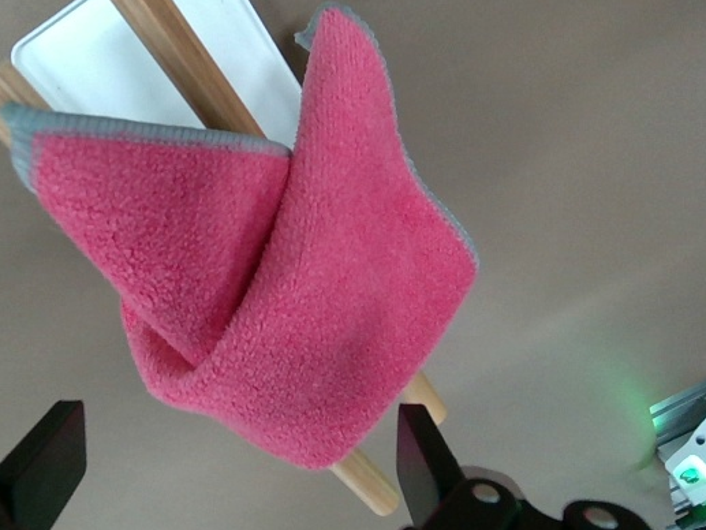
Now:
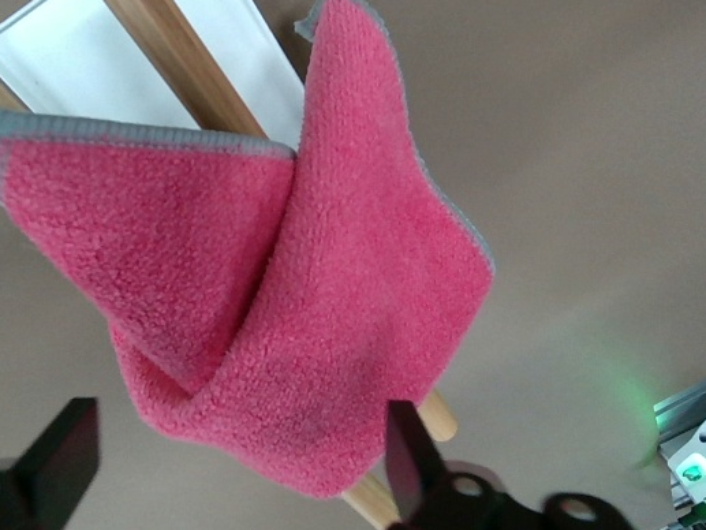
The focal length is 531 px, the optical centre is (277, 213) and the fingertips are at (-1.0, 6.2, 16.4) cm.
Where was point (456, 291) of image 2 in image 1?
[441, 281]
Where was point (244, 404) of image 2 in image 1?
[242, 374]
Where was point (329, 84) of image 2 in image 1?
[322, 89]
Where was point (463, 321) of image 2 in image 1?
[447, 309]
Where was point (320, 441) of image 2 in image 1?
[311, 413]
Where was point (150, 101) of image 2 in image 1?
[161, 104]
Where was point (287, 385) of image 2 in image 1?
[281, 359]
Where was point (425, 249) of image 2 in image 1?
[412, 242]
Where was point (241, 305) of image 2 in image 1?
[240, 285]
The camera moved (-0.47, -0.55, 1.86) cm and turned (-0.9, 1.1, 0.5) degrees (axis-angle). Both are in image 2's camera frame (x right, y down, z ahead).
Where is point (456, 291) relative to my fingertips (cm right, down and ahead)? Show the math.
Match in image 1: (441, 281)
Lens distortion: small
With the camera's turn undone = (441, 281) rotated by (0.9, -1.1, -0.5) degrees = (430, 271)
Shift in x = 430 - 456 = -26 px
Pixels from centre = 430 - 277 = 153 px
Depth = (focal length × move right - pixels from centre × move ahead) / shift = (531 × (-0.47) - 153 × 1.86) / (-26) = (-249.57 - 284.58) / (-26) = -534.15 / (-26) = 20.5 cm
Right of the camera = (x - centre x) × depth / focal length = (456 - 277) × 20.5 / 531 = 6.9 cm
Down from the camera = (y - centre y) × depth / focal length = (291 - 213) × 20.5 / 531 = 3.0 cm
Offset = (right, down, depth) - fingertips = (6.9, 3.0, 20.5) - (-1.0, 6.2, 16.4) = (7.9, -3.2, 4.1) cm
Between the fingers? no
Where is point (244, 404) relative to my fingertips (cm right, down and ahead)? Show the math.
Match in image 1: (242, 374)
Lens distortion: small
With the camera's turn undone = (242, 374) rotated by (0.9, -1.1, -0.5) degrees = (233, 365)
Shift in y = 365 - 404 = -39 px
Pixels from centre = 365 - 213 = 152 px
Depth = (focal length × move down - pixels from centre × move ahead) / shift = (531 × (-0.55) - 152 × 1.86) / (-39) = (-292.05 - 282.72) / (-39) = -574.77 / (-39) = 14.7 cm
Right of the camera = (x - centre x) × depth / focal length = (244 - 277) × 14.7 / 531 = -0.9 cm
Down from the camera = (y - centre y) × depth / focal length = (404 - 213) × 14.7 / 531 = 5.3 cm
Offset = (right, down, depth) - fingertips = (-0.9, 5.3, 14.7) - (-1.0, 6.2, 16.4) = (0.1, -0.9, -1.7) cm
Between the fingers? maybe
